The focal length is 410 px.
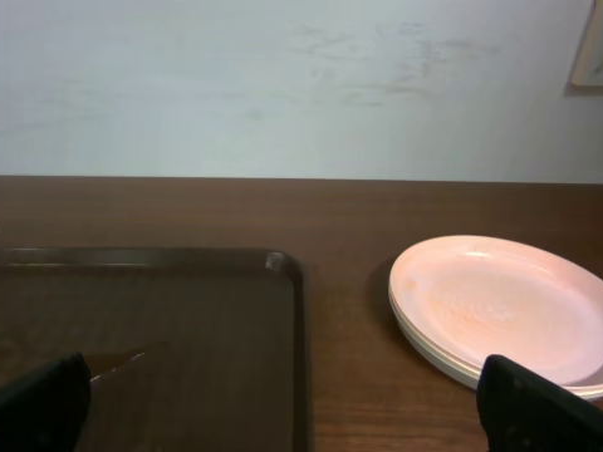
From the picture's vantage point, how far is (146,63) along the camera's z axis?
0.546 meters

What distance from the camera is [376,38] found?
53.2 cm

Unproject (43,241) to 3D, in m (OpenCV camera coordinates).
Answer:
(-0.301, 0.018, 0.458)

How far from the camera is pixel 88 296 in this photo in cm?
37.3

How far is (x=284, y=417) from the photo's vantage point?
27.1 cm

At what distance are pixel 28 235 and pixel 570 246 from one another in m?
0.629

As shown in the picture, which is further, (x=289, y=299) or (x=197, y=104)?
(x=197, y=104)

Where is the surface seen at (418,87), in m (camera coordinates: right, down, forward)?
(0.160, -0.189, 0.562)

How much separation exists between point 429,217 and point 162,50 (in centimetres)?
41.5

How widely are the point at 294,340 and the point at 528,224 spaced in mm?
353

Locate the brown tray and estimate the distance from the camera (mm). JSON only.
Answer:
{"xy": [109, 313], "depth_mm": 353}

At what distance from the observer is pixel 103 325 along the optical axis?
34.1 centimetres

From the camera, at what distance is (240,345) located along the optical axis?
1.066 feet

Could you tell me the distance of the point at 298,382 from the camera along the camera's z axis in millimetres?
293

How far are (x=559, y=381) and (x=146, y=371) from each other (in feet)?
0.977

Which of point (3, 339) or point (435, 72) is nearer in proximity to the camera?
point (3, 339)

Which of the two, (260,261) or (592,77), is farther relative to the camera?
(592,77)

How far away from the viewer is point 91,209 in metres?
0.529
